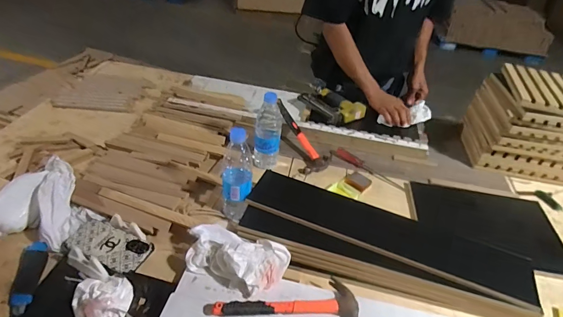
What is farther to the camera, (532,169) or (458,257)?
(532,169)

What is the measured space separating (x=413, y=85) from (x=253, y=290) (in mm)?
883

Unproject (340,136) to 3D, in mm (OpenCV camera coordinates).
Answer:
(170, -63, 1000)

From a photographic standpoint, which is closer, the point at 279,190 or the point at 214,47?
the point at 279,190

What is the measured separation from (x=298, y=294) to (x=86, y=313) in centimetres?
35.7

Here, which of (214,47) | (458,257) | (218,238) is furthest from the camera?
(214,47)

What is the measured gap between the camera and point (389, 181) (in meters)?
0.929

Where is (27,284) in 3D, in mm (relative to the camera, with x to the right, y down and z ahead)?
(-450, 223, 615)

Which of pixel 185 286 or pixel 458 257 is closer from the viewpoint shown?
pixel 185 286

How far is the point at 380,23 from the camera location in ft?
3.470

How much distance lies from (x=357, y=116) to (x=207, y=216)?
0.543 metres

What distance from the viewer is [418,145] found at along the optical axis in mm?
981

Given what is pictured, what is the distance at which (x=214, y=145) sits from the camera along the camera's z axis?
943 millimetres

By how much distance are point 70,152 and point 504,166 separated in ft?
3.802

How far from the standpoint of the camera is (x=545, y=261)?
0.751m

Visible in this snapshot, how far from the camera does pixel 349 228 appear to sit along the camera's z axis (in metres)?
0.805

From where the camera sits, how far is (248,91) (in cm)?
120.9

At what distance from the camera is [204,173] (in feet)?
2.876

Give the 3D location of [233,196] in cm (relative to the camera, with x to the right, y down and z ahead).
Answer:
(-10.1, 8.0, 73.5)

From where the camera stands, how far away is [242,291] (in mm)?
629

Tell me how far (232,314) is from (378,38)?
902 millimetres

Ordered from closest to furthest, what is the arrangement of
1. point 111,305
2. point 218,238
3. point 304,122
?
point 111,305
point 218,238
point 304,122

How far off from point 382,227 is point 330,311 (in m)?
0.267
